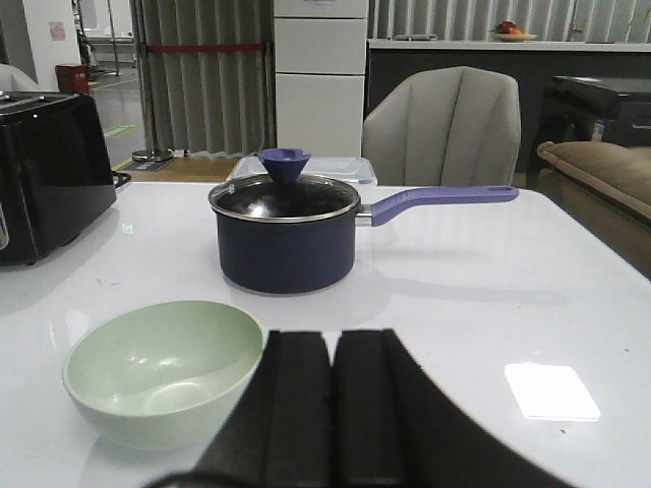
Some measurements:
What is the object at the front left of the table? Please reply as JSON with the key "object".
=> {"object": "bowl"}
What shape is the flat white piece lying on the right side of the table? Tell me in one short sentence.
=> It looks like a square.
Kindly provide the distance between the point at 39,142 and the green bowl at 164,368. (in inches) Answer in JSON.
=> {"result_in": 12.9}
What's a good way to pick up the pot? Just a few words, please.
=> Grip its long handle, keeping it level.
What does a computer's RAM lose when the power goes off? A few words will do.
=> The data it was holding.
